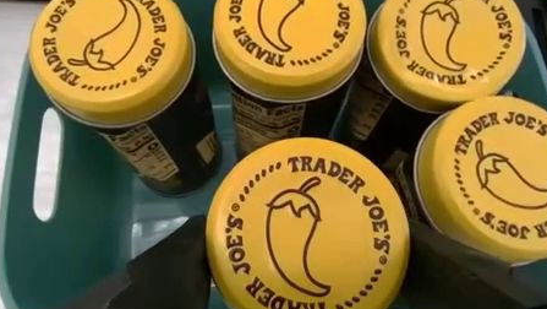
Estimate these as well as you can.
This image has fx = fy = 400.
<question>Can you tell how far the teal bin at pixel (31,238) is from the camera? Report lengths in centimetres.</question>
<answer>14.2 cm</answer>
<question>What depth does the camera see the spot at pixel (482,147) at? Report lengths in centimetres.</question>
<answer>10.9 cm</answer>
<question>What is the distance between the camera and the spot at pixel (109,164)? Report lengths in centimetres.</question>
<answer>20.7 cm</answer>
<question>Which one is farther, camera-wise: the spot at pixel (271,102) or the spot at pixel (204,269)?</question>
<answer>the spot at pixel (271,102)</answer>
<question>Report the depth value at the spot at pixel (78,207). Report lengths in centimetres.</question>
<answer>17.7 cm</answer>
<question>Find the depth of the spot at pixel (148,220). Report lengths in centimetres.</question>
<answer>21.0 cm</answer>
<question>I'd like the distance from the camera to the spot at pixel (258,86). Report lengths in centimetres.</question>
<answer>12.3 cm</answer>
